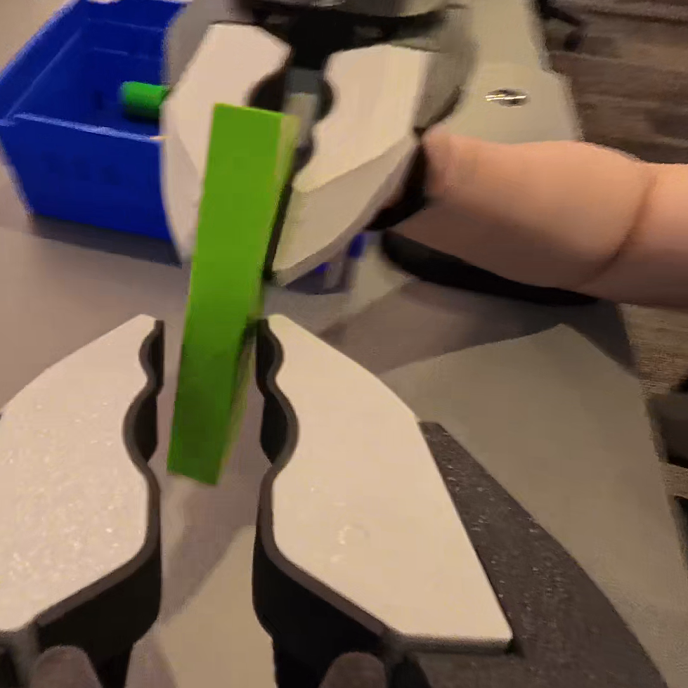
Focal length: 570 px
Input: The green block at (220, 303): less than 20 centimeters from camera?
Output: yes
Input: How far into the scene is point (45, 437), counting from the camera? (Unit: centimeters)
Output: Roughly 8.0 centimeters.
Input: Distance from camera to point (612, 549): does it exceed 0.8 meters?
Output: no
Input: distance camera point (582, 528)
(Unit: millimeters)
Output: Approximately 379 millimeters.
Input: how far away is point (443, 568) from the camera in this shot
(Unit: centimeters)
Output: It's 7.5 centimeters away.
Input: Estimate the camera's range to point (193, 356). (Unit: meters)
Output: 0.131 meters.
